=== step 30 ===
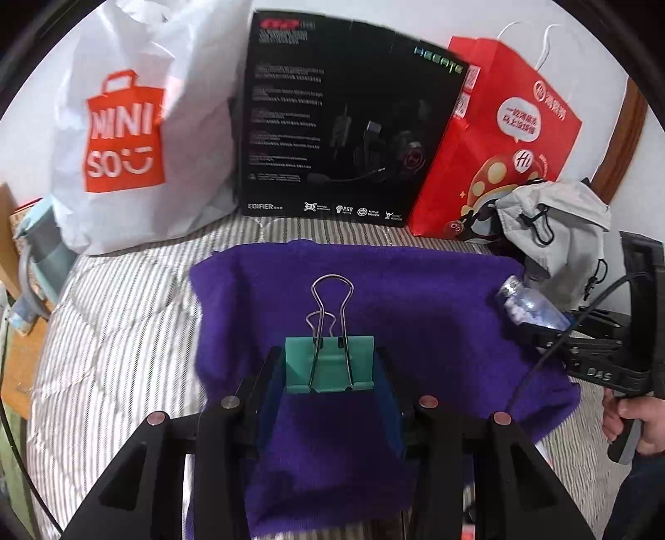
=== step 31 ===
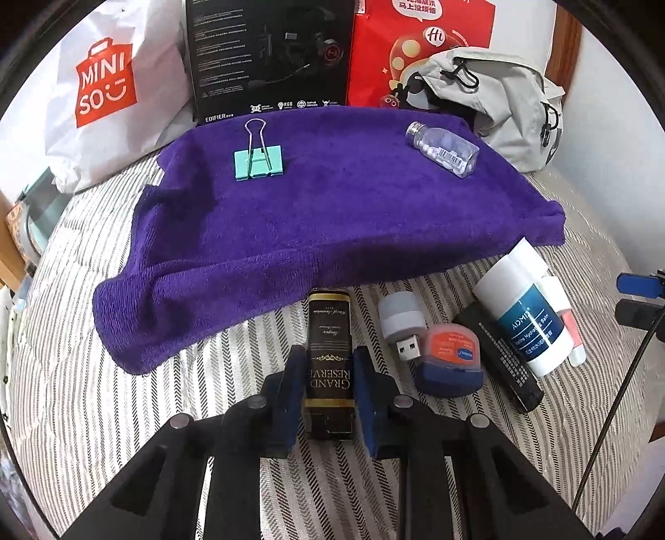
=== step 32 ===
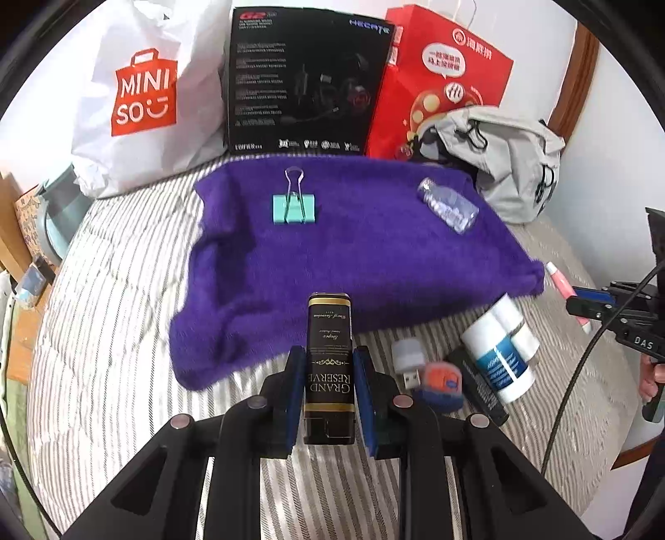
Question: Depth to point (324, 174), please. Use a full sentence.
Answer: From where the picture was taken, point (324, 174) is about 28.5cm away.

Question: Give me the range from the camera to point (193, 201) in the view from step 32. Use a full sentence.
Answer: From where the picture was taken, point (193, 201) in the view from step 32 is about 26.3cm away.

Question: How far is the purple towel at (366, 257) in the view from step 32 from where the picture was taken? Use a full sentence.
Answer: The estimated depth of the purple towel at (366, 257) in the view from step 32 from the camera is 23.4cm.

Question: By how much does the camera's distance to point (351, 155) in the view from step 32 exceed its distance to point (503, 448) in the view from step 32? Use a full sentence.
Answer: With point (503, 448) in the view from step 32 set to zero depth, point (351, 155) in the view from step 32 sits at 31.9cm.

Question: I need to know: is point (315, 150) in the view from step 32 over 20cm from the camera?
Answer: Yes.

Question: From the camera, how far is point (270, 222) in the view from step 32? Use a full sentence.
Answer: From where the picture was taken, point (270, 222) in the view from step 32 is about 24.3cm away.

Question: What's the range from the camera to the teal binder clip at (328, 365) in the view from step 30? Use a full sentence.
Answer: Measured from the camera, the teal binder clip at (328, 365) in the view from step 30 is 11.4cm away.

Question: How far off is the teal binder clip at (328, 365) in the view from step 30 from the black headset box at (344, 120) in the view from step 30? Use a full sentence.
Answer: The segment joining the black headset box at (344, 120) in the view from step 30 and the teal binder clip at (328, 365) in the view from step 30 has a length of 21.8cm.

